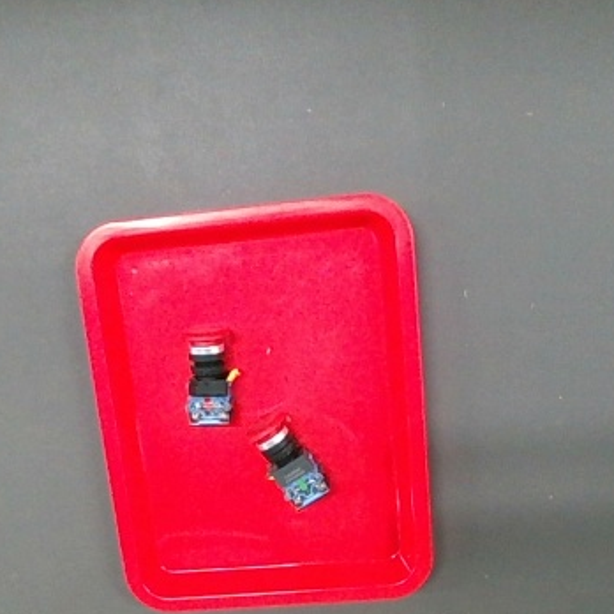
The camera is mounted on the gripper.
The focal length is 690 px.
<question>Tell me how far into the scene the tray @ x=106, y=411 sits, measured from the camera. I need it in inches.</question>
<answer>22.5 in</answer>
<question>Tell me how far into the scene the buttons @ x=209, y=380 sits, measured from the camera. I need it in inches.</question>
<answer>21.8 in</answer>
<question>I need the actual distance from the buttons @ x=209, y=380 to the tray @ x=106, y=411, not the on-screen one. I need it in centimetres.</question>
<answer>9.3 cm</answer>
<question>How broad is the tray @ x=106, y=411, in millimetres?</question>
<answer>269 mm</answer>
